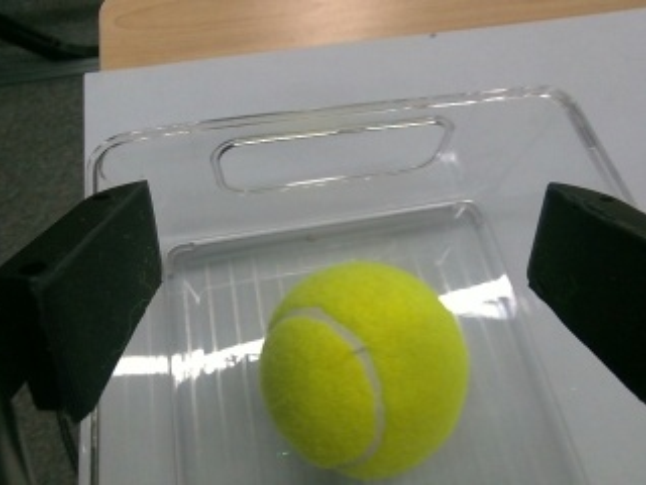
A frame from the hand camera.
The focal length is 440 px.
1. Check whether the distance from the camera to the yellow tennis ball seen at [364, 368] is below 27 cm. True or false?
true
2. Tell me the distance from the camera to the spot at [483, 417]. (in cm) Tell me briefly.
17.3 cm, roughly.
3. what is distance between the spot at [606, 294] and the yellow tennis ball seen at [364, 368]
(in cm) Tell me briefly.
Approximately 5.8 cm.
